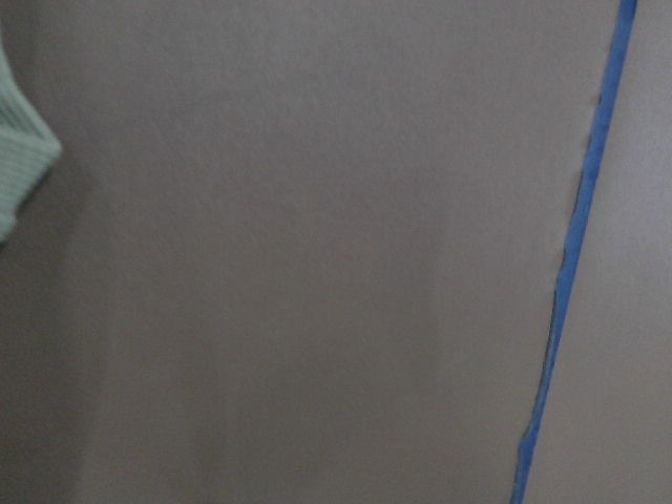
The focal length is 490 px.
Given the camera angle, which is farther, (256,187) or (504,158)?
(504,158)

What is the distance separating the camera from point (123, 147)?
0.426 ft

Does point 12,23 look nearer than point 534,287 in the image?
Yes

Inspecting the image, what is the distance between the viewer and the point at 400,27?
162 millimetres

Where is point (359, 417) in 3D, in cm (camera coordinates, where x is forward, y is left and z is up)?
(17.1, -0.8, -5.9)

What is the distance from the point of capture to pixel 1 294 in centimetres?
12.1

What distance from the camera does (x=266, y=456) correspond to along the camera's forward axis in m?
0.157

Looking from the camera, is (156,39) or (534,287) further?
(534,287)

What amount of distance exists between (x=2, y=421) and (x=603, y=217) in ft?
0.753

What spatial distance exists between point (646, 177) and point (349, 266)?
15.6 cm

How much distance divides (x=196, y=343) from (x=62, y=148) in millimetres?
64

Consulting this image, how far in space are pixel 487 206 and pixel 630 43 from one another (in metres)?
0.105

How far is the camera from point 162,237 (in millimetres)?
137

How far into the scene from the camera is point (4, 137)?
0.383ft

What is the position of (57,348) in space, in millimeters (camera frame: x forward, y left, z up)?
(128, 74, -26)

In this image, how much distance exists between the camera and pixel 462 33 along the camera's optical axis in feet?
0.567

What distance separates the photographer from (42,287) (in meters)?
0.125
